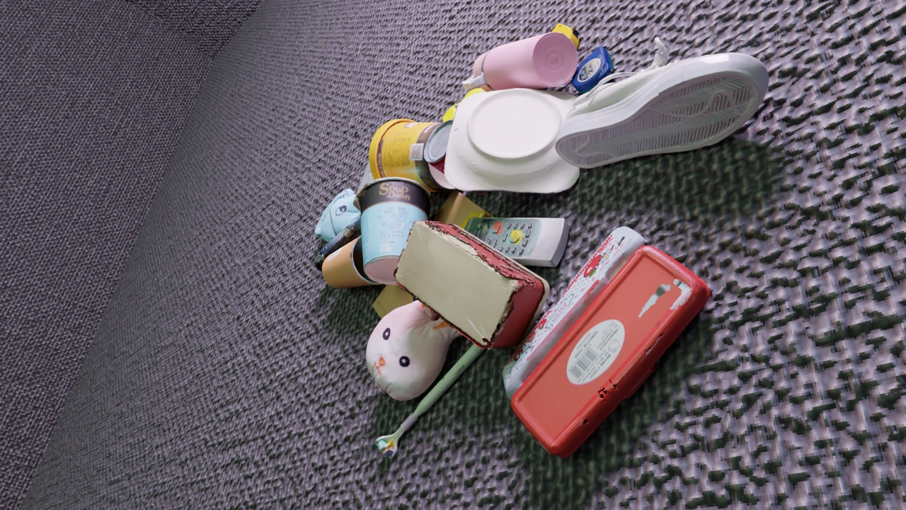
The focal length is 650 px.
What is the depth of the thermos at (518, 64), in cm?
87.7
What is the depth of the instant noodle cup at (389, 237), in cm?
89.9
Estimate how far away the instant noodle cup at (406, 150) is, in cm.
94.2
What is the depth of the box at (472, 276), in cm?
71.0
